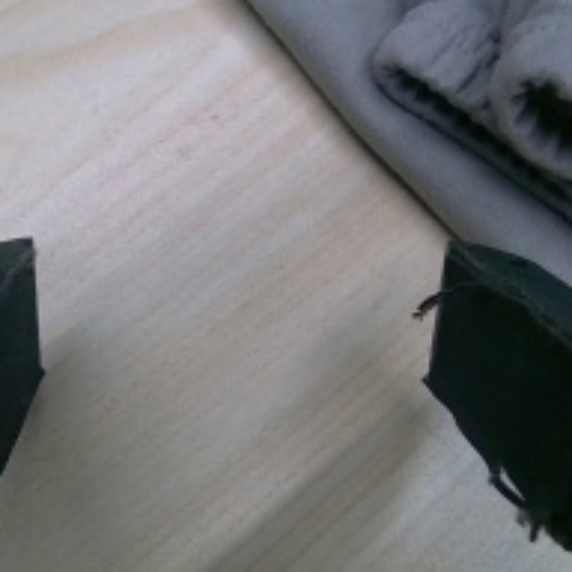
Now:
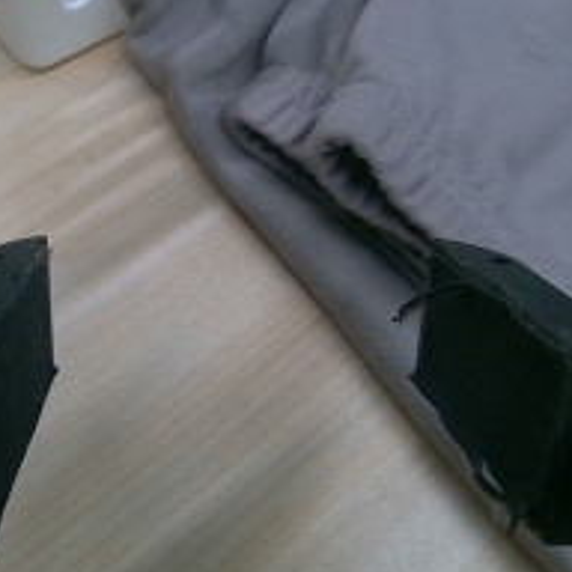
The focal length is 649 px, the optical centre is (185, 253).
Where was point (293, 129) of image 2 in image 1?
[457, 73]
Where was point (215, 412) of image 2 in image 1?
[385, 396]
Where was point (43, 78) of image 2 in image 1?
[156, 31]
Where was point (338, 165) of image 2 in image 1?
[525, 110]
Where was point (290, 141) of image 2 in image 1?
[456, 87]
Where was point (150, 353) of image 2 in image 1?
[305, 330]
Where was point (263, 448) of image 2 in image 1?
[443, 435]
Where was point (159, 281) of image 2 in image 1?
[307, 251]
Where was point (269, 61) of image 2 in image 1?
out of view
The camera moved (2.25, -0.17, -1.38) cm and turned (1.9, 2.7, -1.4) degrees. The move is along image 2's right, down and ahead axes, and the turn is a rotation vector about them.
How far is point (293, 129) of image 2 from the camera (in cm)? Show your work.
In image 1: (457, 73)
Lens distortion: small
Corrected for the turn = (457, 73) rotated by (-1.9, -2.7, 1.4) degrees = (424, 105)
Disparity in x = 424 − 293 = 131 px
Pixels from centre = 424 − 185 = 239 px
Depth = (focal length × move right − pixels from centre × move ahead) ÷ disparity = (649 × 2.25 − 239 × (-1.38)) ÷ 131 = (1460.25 − (-329.82)) ÷ 131 = 1790.07 ÷ 131 = 13.7 cm
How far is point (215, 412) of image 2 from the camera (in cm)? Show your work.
In image 1: (385, 396)
Lens distortion: small
Corrected for the turn = (385, 396) rotated by (-1.9, -2.7, 1.4) degrees = (350, 421)
Disparity in x = 350 − 215 = 135 px
Pixels from centre = 350 − 185 = 165 px
Depth = (focal length × move right − pixels from centre × move ahead) ÷ disparity = (649 × 2.25 − 165 × (-1.38)) ÷ 135 = (1460.25 − (-227.7)) ÷ 135 = 1687.95 ÷ 135 = 12.5 cm
